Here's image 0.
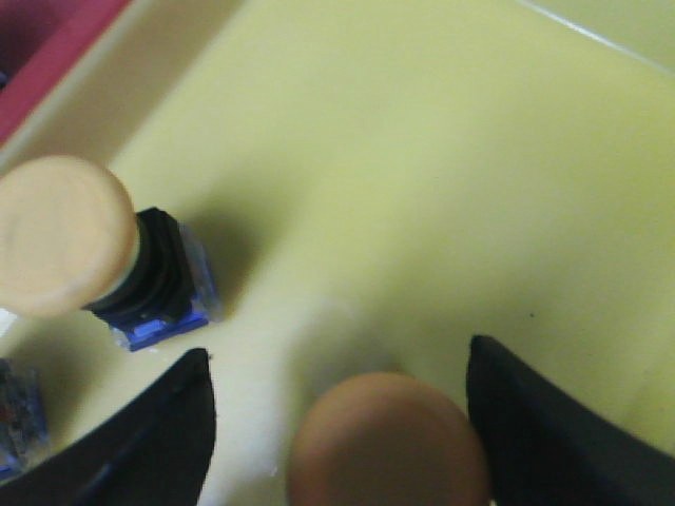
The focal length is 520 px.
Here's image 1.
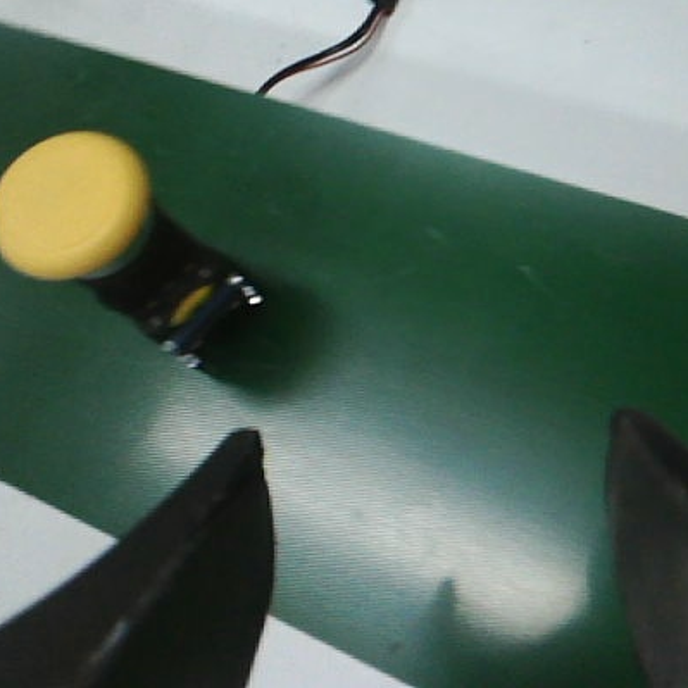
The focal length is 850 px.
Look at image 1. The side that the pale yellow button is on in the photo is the left.
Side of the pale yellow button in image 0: left.
